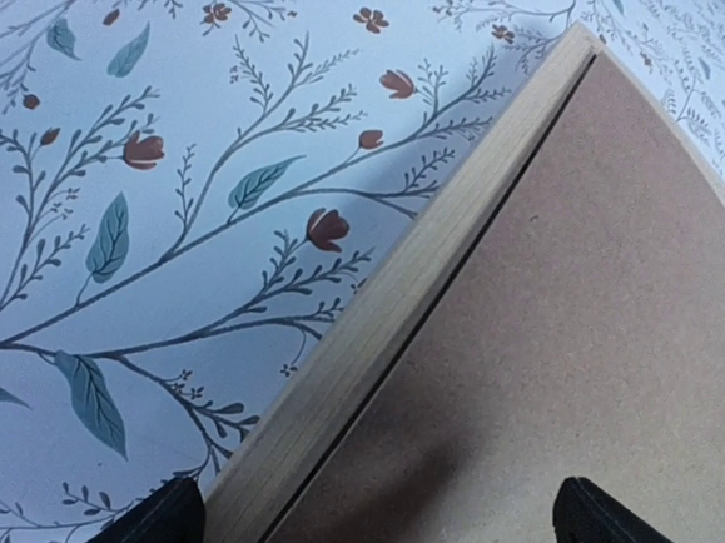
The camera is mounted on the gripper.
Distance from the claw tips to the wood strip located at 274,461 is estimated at thirty-one millimetres.
